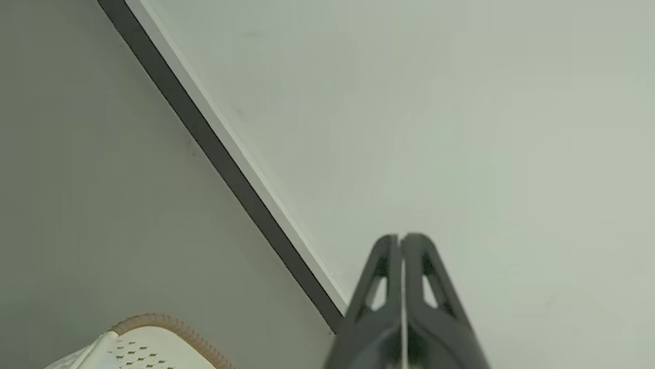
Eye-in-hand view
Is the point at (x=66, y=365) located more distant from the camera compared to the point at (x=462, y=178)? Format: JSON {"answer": false}
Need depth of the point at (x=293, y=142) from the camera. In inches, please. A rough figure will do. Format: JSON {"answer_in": 31}
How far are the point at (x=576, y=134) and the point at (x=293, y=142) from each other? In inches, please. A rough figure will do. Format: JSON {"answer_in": 17}
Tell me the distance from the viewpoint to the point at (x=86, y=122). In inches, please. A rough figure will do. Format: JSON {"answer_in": 26}
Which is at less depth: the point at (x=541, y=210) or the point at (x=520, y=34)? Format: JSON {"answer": "point at (x=520, y=34)"}
